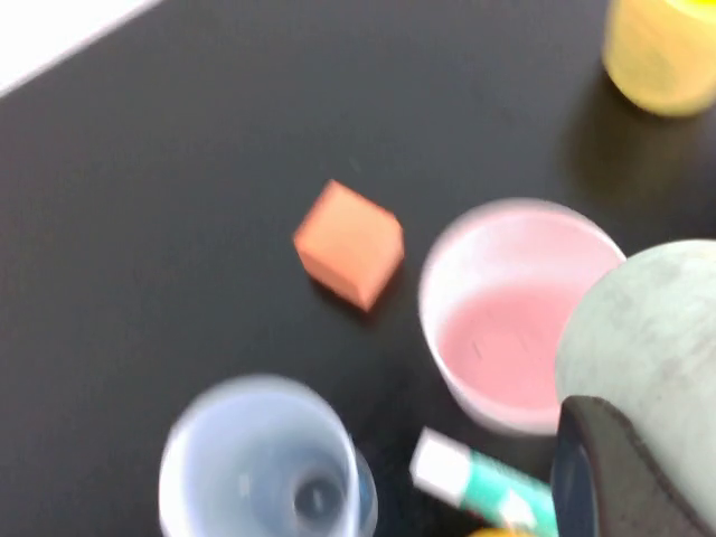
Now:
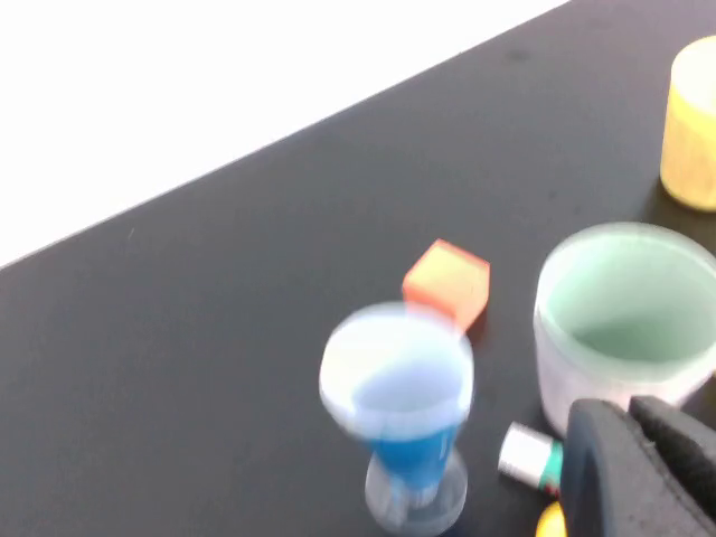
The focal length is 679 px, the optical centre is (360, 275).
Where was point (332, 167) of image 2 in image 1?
[206, 57]
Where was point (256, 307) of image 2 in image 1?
[122, 264]
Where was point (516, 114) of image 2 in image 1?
out of view
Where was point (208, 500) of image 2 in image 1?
[82, 522]
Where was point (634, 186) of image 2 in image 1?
[575, 77]
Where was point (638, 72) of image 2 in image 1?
out of view
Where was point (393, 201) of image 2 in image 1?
[284, 108]
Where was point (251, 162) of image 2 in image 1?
[101, 53]
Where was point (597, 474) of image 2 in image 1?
on the gripper
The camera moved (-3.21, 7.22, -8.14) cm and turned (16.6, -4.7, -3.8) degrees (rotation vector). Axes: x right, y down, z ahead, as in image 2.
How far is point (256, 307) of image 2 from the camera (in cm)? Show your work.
Match in image 1: (122, 264)
Lens distortion: small
With the camera's turn undone = (122, 264) rotated by (-16.6, 4.7, 3.8) degrees = (171, 449)
Disparity in y = 449 - 307 = 142 px
Pixels from centre = 449 - 275 = 174 px
Depth = (focal length · move down - pixels from centre · move ahead) / disparity = (679 · 7.22 - 174 · (-8.14)) / 142 = (4902.38 - (-1416.36)) / 142 = 6318.74 / 142 = 44.5 cm
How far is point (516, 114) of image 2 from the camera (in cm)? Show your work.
Match in image 1: out of view, so can't triangulate
Depth ≈ 54.1 cm
